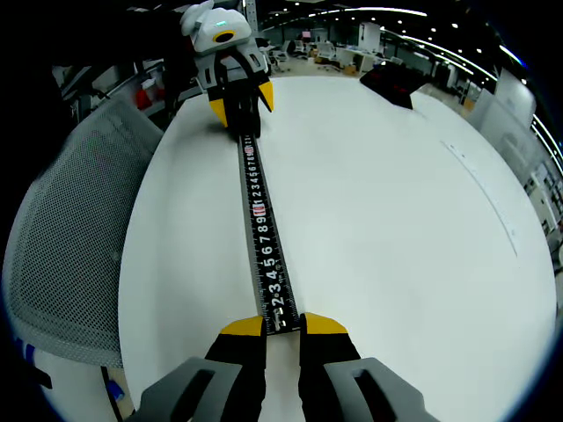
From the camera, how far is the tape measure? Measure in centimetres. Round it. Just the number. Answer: 13
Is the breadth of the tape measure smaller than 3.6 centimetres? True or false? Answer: true
